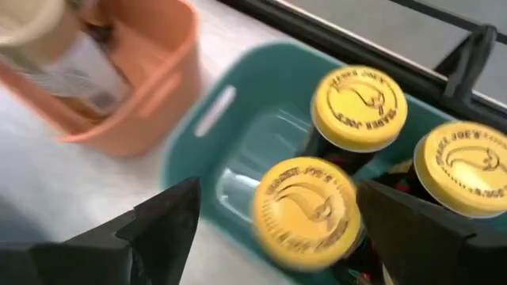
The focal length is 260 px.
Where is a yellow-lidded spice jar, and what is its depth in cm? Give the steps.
Location: (305, 210)
Edge pixels: (296, 157), (315, 269)
Apparent span = sqrt((315 - 296)^2 + (269 - 157)^2) = 114 px
Actual span ≈ 5.1 cm
Distance = focal length * actual span / apparent span = 260 * 5.1 / 114 = 11.6 cm
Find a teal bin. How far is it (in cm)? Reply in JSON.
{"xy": [242, 131], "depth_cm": 24.4}
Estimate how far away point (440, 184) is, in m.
0.13
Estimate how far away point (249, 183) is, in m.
0.23
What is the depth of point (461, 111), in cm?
24.8
